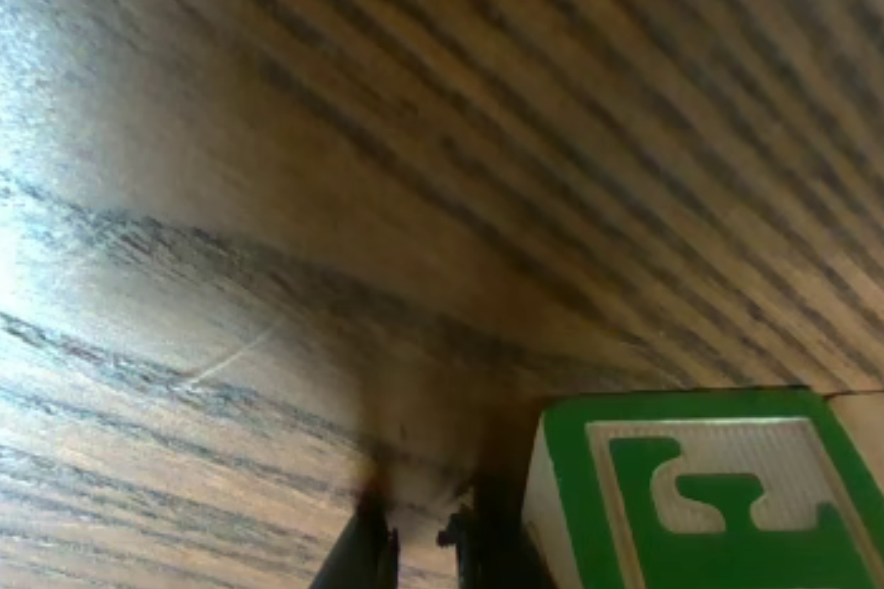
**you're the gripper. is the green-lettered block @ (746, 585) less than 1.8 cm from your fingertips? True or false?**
False.

